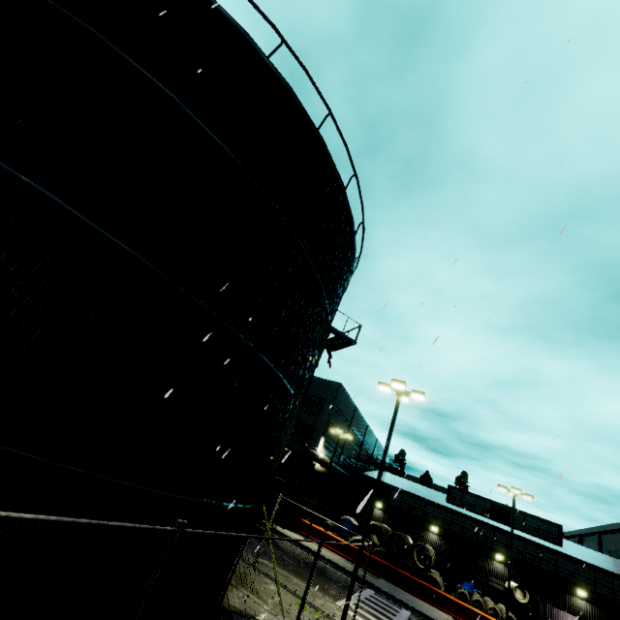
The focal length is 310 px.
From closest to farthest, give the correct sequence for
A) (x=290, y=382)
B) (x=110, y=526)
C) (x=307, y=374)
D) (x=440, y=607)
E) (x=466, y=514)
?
(x=110, y=526)
(x=290, y=382)
(x=307, y=374)
(x=440, y=607)
(x=466, y=514)

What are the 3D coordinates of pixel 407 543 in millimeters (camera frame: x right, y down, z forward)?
(8651, 20789, 27547)

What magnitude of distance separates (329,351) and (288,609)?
9.72 meters

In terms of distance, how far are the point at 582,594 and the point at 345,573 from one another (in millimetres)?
22494

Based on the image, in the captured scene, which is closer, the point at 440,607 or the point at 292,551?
the point at 292,551

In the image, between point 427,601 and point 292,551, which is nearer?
point 292,551

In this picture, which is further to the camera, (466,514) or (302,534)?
(466,514)

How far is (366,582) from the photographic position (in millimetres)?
21797

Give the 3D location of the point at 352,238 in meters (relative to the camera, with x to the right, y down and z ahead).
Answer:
(1.57, -2.65, 11.54)

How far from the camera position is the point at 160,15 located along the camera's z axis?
5875 millimetres

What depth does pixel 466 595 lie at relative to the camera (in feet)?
91.8

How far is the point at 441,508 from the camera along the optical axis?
111ft

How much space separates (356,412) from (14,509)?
4128cm

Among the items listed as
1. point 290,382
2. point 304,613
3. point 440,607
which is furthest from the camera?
point 440,607

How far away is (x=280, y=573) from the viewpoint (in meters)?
15.5

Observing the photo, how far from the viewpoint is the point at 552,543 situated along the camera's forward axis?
3155 cm

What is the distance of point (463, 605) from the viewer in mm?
22969

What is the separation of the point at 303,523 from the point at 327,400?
39.0 feet

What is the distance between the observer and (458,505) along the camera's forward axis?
118 feet

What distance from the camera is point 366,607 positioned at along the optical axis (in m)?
16.7

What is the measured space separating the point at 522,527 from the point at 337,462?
67.2 ft

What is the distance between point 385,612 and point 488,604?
14127mm

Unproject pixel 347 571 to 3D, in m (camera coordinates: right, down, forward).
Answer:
(2.71, 18.98, 22.53)
